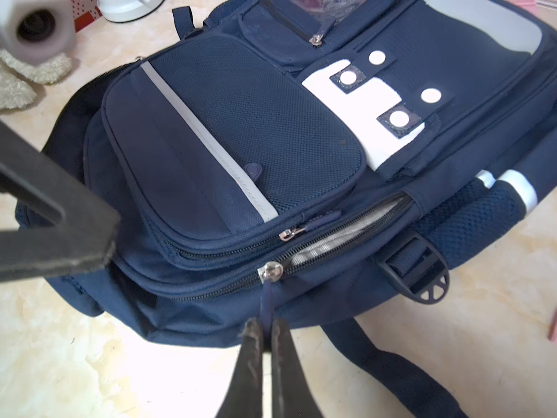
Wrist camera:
Under 70 mm from the camera, point 369,231? (yes/no)
Answer: no
Point 149,170 — depth in millimeters? Reply in plain English.
Answer: About 164 mm.
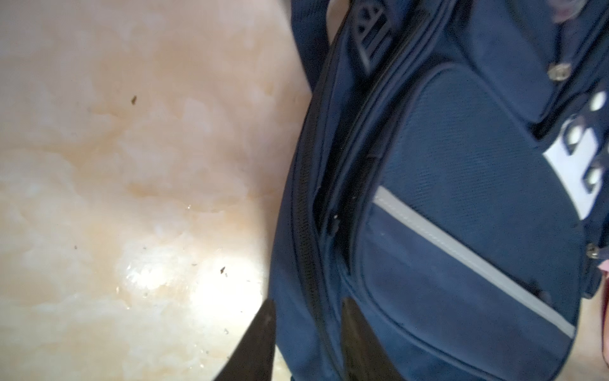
Under 59 mm from the camera, point 351,232? (yes/no)
Answer: no
Point 196,87 — depth in millimeters? Reply in plain English.
Answer: About 126 mm.
